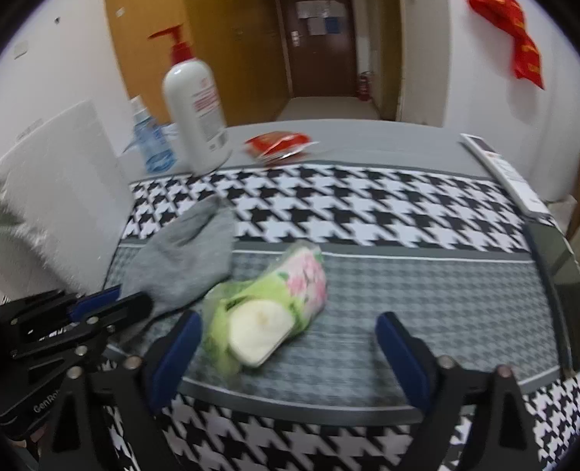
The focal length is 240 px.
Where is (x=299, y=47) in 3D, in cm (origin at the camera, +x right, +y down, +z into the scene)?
(14.8, -277.5, 265.7)

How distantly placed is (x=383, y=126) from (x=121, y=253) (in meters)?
0.404

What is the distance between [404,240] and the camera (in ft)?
0.561

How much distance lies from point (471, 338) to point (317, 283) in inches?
4.39

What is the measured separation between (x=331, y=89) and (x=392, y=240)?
373.6 cm

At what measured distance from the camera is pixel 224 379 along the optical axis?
0.115 meters

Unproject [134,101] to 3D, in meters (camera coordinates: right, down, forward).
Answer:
(-0.218, -0.194, 0.241)

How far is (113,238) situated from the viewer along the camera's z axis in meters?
0.202

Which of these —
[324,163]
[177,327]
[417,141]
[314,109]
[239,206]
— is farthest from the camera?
[314,109]

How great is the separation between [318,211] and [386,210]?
6.1 cm

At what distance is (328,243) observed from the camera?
177 mm

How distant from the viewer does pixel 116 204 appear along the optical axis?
21.6cm

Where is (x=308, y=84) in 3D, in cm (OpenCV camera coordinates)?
(28.8, -232.3, 309.5)

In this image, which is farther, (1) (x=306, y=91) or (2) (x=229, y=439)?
(1) (x=306, y=91)

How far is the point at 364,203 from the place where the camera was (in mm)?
206

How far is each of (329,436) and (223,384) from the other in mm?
67

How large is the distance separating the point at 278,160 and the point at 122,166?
369mm

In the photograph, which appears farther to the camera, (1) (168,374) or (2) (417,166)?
(2) (417,166)

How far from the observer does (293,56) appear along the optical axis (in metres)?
2.772

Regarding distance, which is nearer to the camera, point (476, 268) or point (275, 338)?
point (275, 338)

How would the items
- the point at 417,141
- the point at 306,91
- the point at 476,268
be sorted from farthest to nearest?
1. the point at 306,91
2. the point at 417,141
3. the point at 476,268

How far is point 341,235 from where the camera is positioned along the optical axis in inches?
7.17

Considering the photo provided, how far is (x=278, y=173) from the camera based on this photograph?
0.257m
